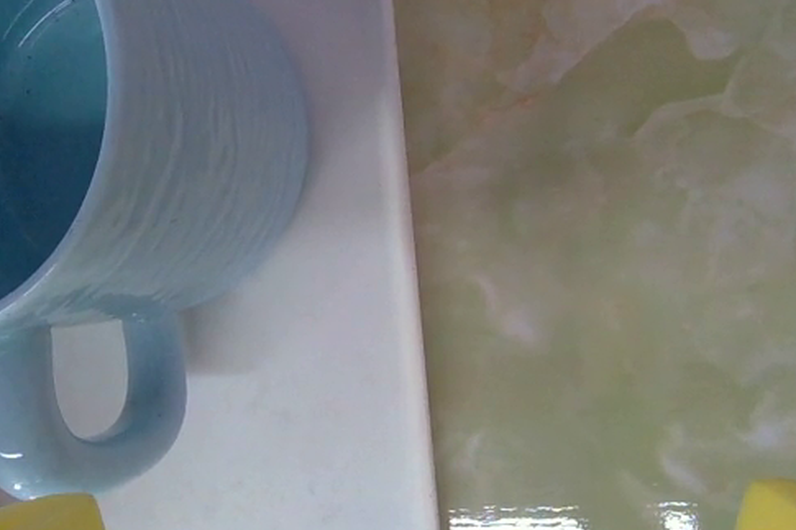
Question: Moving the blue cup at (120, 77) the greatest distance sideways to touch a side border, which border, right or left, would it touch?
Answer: right

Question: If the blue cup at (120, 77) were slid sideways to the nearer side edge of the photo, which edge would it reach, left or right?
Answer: left

